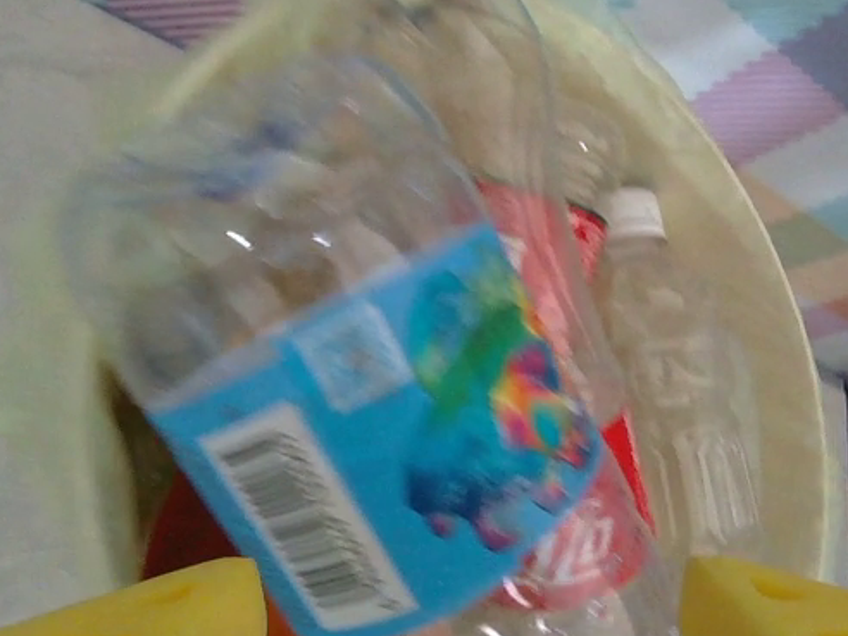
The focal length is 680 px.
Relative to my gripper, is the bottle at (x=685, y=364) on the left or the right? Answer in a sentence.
With respect to the fingers, the bottle at (x=685, y=364) is located on the right.

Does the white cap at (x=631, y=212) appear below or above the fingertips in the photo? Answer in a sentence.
The white cap at (x=631, y=212) appears above the fingertips in the photo.

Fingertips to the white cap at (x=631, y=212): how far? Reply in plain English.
Straight-line range from the fingertips to the white cap at (x=631, y=212): 21.9 centimetres.

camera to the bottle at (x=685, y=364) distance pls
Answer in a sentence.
The depth of the bottle at (x=685, y=364) is 29.6 centimetres.

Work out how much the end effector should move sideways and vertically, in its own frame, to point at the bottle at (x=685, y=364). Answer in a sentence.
The in-plane displacement from the gripper axis to the bottle at (x=685, y=364) amounts to 9.6 centimetres to the right and 6.9 centimetres down.

